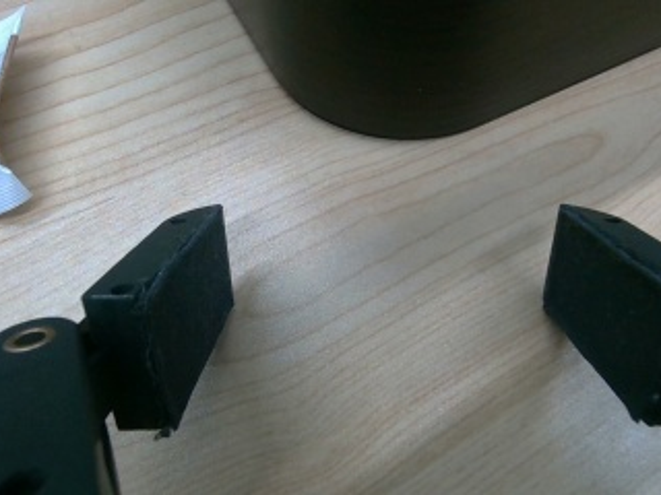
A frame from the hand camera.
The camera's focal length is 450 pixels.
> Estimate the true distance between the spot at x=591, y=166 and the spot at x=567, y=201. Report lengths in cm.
I'd say 1.4 cm.
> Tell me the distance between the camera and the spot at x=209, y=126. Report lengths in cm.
12.5 cm or so.
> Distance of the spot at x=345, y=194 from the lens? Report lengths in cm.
The camera is 11.4 cm from the spot at x=345, y=194.
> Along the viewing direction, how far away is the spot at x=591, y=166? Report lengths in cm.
Approximately 11.5 cm.
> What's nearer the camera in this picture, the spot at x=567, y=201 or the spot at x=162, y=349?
The spot at x=162, y=349 is nearer.
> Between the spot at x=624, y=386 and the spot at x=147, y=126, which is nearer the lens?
Pretty sure it's the spot at x=624, y=386.
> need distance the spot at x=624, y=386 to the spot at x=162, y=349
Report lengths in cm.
Around 7.4 cm, point to point.
